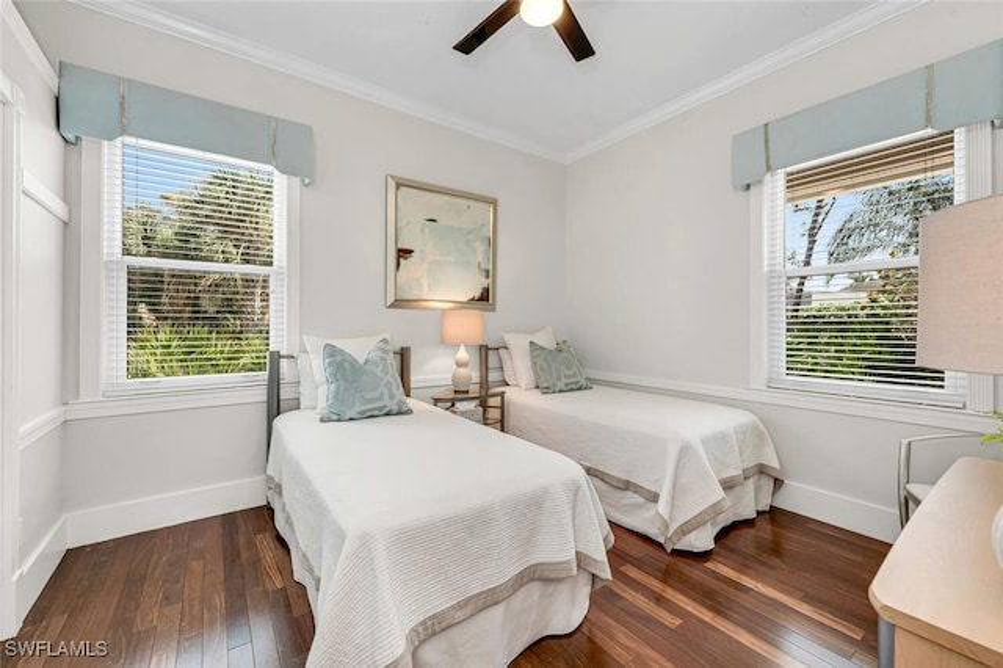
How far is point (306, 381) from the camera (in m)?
2.732
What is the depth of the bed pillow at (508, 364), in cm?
372.1
